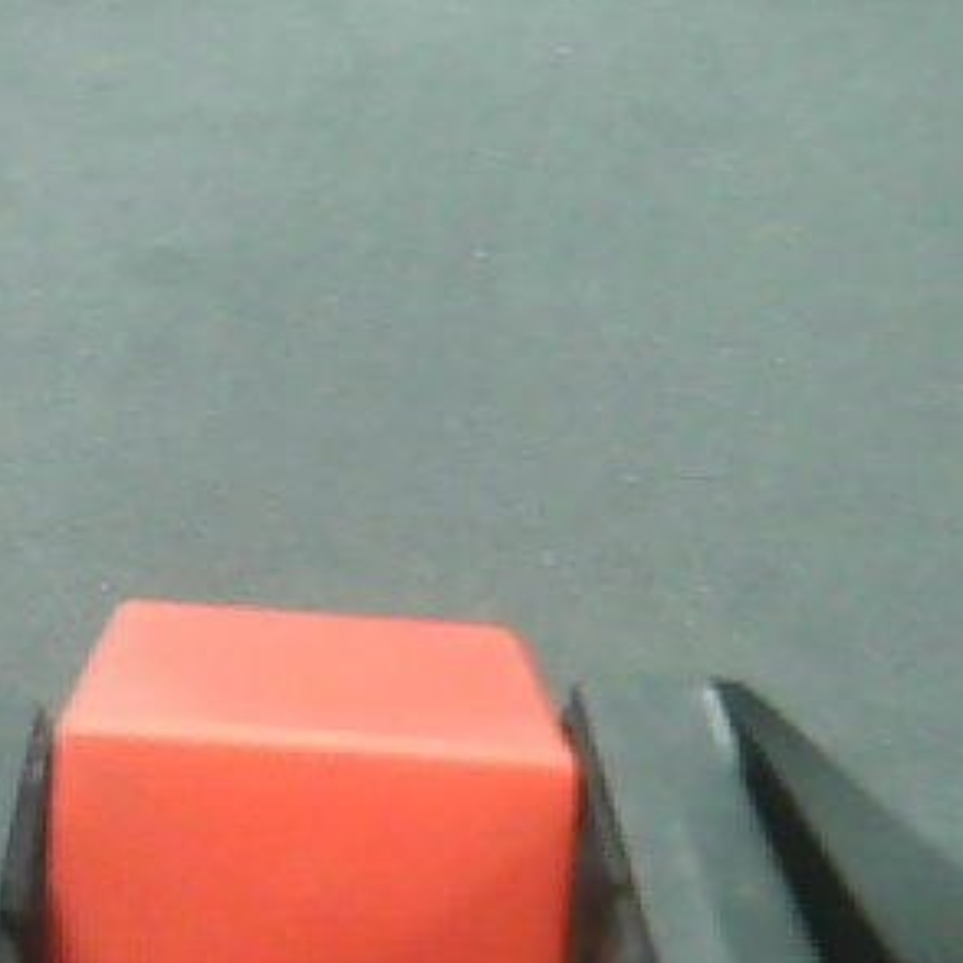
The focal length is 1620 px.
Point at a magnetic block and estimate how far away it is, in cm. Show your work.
Position in the image: (320, 813)
Edge pixels: (49, 898), (568, 922)
Span in pixels = √((568 - 49)² + (922 - 898)²) = 520 px
True span ≈ 3.4 cm
Distance from the camera = focal length · true span / span in pixels = 1620 · 3.4 / 520 = 10.6 cm
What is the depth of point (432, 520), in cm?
53.3
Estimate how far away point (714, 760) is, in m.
0.10
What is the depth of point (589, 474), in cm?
54.5
